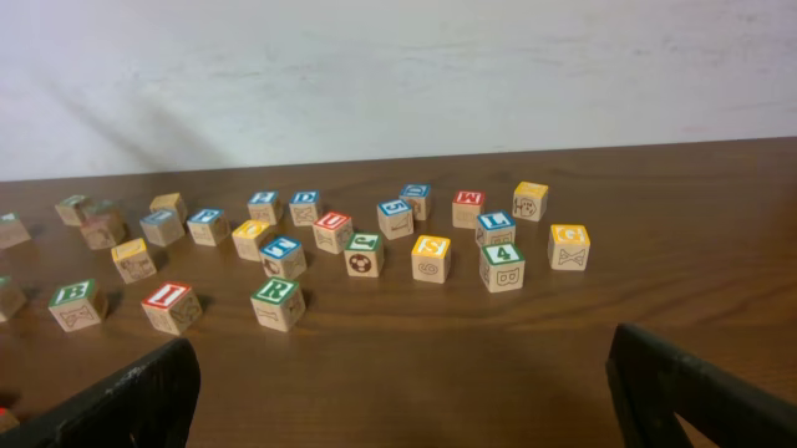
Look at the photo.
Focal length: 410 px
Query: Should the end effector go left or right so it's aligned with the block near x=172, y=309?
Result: left
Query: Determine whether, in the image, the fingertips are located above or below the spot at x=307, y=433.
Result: above
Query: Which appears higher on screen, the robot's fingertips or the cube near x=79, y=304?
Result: the cube near x=79, y=304
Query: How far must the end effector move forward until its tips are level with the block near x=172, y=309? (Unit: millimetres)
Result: approx. 195 mm
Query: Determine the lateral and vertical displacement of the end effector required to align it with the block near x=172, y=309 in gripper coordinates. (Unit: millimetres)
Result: left 182 mm, down 129 mm
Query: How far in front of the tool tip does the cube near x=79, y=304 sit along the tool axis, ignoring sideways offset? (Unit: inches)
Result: approx. 8.3 in
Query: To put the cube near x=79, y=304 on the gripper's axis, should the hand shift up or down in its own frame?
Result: down
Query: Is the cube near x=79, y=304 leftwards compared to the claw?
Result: yes
